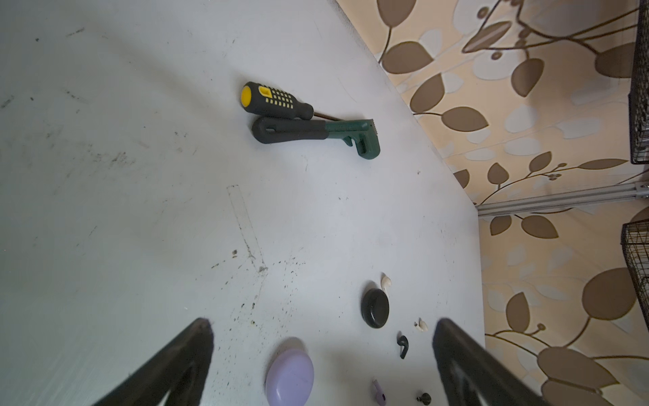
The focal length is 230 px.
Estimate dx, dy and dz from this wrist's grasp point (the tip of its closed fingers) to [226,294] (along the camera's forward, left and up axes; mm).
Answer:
(107, 86, -25)

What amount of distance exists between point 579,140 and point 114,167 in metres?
0.872

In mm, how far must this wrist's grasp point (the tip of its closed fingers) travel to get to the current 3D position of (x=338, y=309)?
211

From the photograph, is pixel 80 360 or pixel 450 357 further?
pixel 80 360

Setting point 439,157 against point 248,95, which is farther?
point 439,157

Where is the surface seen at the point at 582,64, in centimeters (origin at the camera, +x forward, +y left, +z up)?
(42.3, -48.3, 24.2)

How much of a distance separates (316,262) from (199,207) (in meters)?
0.142

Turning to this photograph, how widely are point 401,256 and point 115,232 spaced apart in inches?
15.53

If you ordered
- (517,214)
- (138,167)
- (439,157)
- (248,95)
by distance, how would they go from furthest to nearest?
(517,214) → (439,157) → (248,95) → (138,167)

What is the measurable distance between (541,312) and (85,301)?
0.965m

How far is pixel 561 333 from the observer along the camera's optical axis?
24.14 inches

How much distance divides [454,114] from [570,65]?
202mm

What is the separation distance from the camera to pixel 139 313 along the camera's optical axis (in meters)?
0.160

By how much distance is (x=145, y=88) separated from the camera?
0.602ft

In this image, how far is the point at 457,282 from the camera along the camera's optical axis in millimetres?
587

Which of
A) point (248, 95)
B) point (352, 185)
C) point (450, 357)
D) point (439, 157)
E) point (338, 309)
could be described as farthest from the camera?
point (439, 157)

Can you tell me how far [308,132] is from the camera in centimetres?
28.3

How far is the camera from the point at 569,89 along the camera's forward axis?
18.28 inches

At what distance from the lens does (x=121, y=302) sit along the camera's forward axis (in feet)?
0.507

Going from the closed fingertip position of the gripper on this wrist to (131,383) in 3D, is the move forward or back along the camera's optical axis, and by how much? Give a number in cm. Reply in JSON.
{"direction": "back", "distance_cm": 3.2}

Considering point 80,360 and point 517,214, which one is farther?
point 517,214

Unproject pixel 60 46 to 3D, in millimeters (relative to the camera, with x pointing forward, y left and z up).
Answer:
(154, 179, 99)

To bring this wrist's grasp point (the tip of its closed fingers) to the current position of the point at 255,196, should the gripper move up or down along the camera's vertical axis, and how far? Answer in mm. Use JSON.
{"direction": "up", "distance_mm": 56}

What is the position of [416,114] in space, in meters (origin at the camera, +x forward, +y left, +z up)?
(0.599, -0.245, 0.216)

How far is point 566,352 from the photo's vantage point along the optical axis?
0.594 meters

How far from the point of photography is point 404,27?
44.1cm

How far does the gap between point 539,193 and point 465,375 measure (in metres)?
0.935
